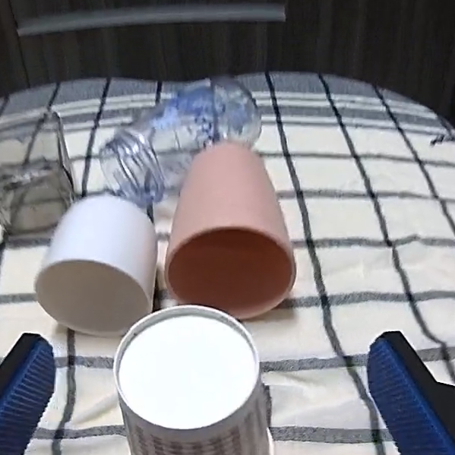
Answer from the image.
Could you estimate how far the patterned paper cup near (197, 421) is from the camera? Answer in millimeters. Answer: The patterned paper cup near (197, 421) appears at a camera distance of 139 millimeters.
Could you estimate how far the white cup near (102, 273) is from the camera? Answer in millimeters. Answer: The white cup near (102, 273) appears at a camera distance of 239 millimeters.
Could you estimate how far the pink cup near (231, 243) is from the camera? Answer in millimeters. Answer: The pink cup near (231, 243) appears at a camera distance of 261 millimeters.
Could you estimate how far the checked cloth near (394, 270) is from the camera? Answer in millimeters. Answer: The checked cloth near (394, 270) appears at a camera distance of 303 millimeters.
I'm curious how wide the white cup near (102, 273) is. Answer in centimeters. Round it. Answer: Width-wise, the white cup near (102, 273) comes in at 6 centimeters.
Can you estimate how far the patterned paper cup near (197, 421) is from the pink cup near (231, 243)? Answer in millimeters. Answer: The Euclidean distance from the pink cup near (231, 243) to the patterned paper cup near (197, 421) measures 133 millimeters.
